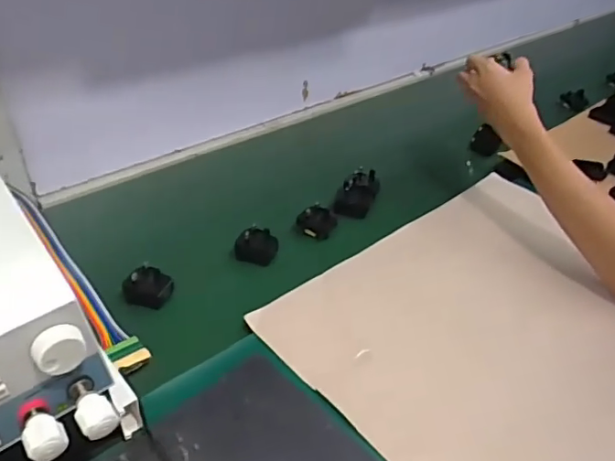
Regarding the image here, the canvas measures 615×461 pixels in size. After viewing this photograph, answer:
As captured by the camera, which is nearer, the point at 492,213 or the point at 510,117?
the point at 510,117

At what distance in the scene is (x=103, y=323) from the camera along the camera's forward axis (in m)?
0.591

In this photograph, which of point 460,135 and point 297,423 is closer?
point 297,423

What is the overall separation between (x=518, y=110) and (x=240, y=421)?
501 millimetres

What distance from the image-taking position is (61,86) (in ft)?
2.509

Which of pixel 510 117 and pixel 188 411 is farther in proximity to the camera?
pixel 510 117

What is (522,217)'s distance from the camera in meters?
0.739

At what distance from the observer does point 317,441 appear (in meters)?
0.470

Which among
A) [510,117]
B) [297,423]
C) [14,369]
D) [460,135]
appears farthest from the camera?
[460,135]

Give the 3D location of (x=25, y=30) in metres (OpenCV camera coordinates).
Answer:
(-0.363, -0.257, 0.686)

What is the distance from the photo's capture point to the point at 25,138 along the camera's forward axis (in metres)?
0.750

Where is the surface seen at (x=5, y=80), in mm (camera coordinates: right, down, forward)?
(-396, -196, 699)

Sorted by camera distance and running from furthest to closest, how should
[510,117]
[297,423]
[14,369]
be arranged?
[510,117] > [297,423] > [14,369]

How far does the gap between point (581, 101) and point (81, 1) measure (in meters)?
0.927

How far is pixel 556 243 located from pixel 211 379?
1.505ft

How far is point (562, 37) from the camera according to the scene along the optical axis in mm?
1879

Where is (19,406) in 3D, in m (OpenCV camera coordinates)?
(-0.180, 0.110, 0.333)

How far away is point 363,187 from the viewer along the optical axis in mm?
779

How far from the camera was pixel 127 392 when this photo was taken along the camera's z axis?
1.547 ft

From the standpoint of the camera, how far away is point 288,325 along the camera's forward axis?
0.601 metres

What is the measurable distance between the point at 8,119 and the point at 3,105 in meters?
0.020

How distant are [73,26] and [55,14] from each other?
0.033 metres

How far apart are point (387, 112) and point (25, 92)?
60.6cm
